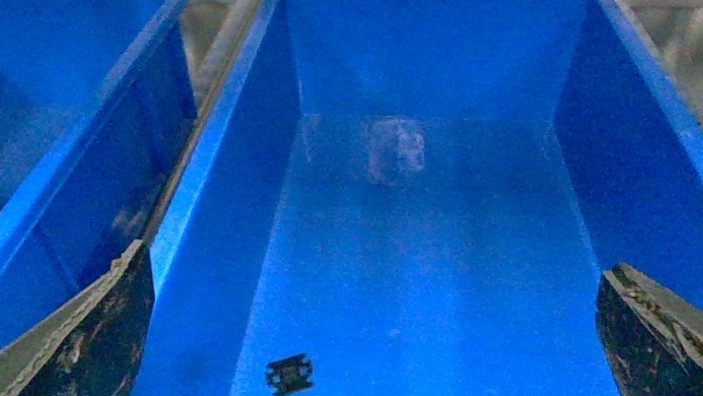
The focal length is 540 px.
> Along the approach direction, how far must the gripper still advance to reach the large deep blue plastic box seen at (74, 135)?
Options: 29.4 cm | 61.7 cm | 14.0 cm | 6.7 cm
29.4 cm
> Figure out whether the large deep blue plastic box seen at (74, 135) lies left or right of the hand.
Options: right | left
left
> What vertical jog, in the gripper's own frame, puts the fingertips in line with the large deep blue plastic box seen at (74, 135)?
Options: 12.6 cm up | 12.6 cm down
12.6 cm down
